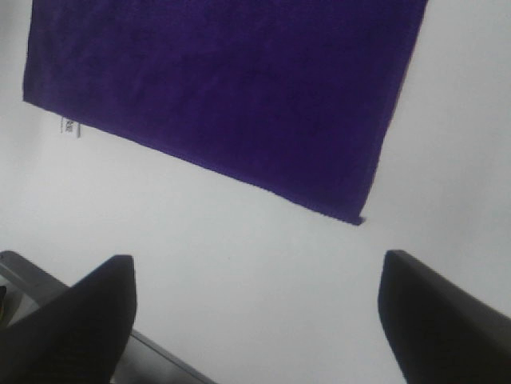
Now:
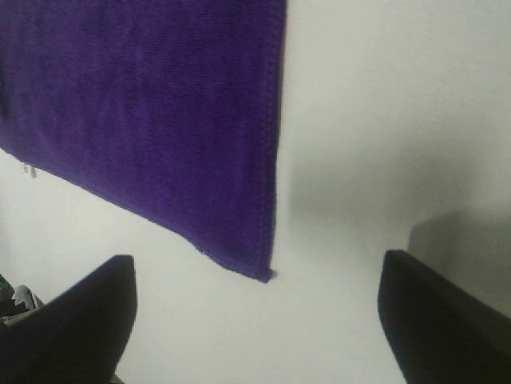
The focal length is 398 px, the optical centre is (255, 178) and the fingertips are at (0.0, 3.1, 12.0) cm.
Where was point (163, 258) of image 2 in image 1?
[244, 210]
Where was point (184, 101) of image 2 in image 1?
[307, 86]
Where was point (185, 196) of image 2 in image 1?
[287, 161]
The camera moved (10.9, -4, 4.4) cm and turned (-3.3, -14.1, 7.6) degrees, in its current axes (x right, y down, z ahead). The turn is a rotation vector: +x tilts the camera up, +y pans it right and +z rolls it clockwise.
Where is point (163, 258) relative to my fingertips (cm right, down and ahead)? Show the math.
In image 1: (244, 210)
Lens distortion: small
Corrected for the turn = (244, 210) rotated by (3.3, 14.1, -7.6) degrees = (346, 182)
Parallax in x = 346 - 163 = 183 px
Pixels from centre = 346 - 255 = 91 px
Depth = (focal length × move right - pixels from centre × move ahead) / parallax = (398 × 10.9 - 91 × 4.4) / 183 = (4338.2 - 400.4) / 183 = 3937.8 / 183 = 21.5 cm
Right of the camera = (x - centre x) × depth / focal length = (163 - 255) × 21.5 / 398 = -5.0 cm
Down from the camera = (y - centre y) × depth / focal length = (258 - 178) × 21.5 / 398 = 4.3 cm
From the fingertips = (right, down, depth) - fingertips = (-5.0, 4.3, 21.5) - (0.0, 3.1, 12.0) = (-5.0, 1.2, 9.5) cm
Would closing now pinch that exact spot? no
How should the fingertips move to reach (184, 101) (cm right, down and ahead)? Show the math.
In image 1: (307, 86)
Lens distortion: small
Corrected for the turn = (307, 86) rotated by (3.3, 14.1, -7.6) degrees = (398, 41)
Parallax in x = 398 - 184 = 214 px
Pixels from centre = 398 - 255 = 143 px
Depth = (focal length × move right - pixels from centre × move ahead) / parallax = (398 × 10.9 - 143 × 4.4) / 214 = (4338.2 - 629.2) / 214 = 3709 / 214 = 17.3 cm
Right of the camera = (x - centre x) × depth / focal length = (184 - 255) × 17.3 / 398 = -3.1 cm
Down from the camera = (y - centre y) × depth / focal length = (101 - 178) × 17.3 / 398 = -3.3 cm
From the fingertips = (right, down, depth) - fingertips = (-3.1, -3.3, 17.3) - (0.0, 3.1, 12.0) = (-3.1, -6.4, 5.3) cm
Would closing now pinch that exact spot? no
